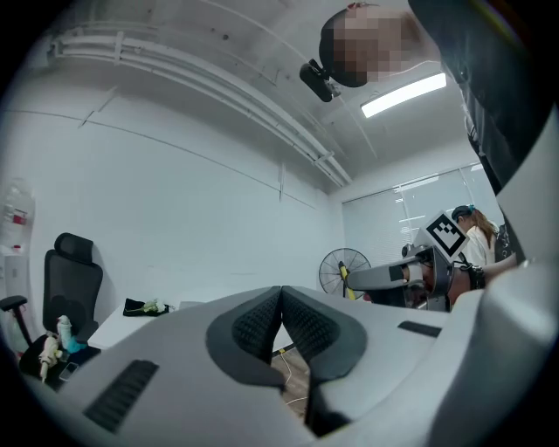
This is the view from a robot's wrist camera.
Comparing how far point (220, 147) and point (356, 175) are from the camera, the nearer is point (220, 147).
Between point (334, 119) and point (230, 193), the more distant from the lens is point (334, 119).
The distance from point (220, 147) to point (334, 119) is 7 feet.
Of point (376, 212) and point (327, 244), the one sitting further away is point (327, 244).
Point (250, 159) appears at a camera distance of 5 feet.
